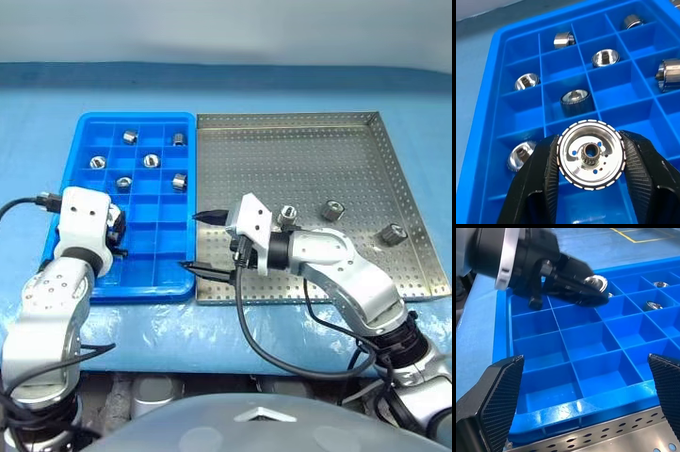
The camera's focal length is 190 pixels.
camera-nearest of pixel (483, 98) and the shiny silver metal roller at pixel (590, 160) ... The shiny silver metal roller at pixel (590, 160).
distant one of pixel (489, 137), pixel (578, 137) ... Pixel (489, 137).
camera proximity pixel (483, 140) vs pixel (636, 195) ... Pixel (636, 195).
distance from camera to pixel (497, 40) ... 243 mm.
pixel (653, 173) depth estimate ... 65 mm.
